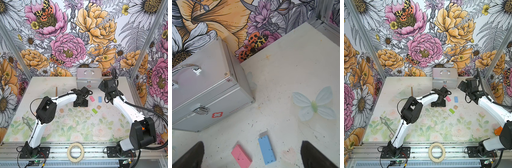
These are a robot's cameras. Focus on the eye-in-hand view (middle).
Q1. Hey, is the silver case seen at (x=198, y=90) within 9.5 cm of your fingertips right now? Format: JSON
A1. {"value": false}

